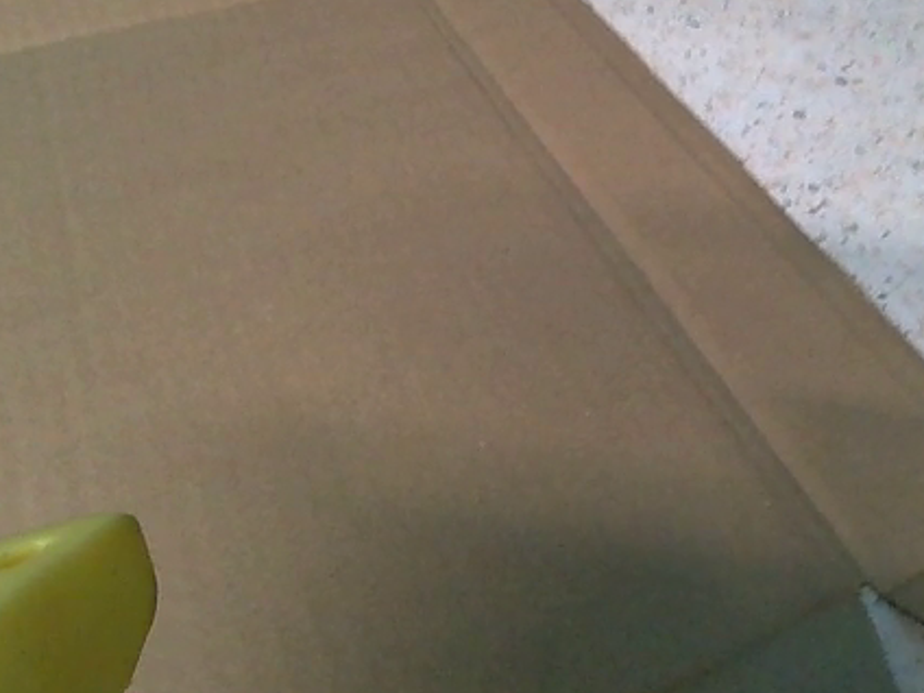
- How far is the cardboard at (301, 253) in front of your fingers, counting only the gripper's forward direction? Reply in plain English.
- Depth-wise, along the approach, the cardboard lies in front of the fingers by 13.9 centimetres.
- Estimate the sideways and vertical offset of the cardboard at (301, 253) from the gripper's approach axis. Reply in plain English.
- The sideways and vertical offset from the gripper's axis to the cardboard at (301, 253) is 7.2 centimetres left and 3.4 centimetres down.
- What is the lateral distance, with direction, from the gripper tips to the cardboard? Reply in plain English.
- In the left-right direction, the cardboard is displaced from the claw by 7.2 centimetres left.
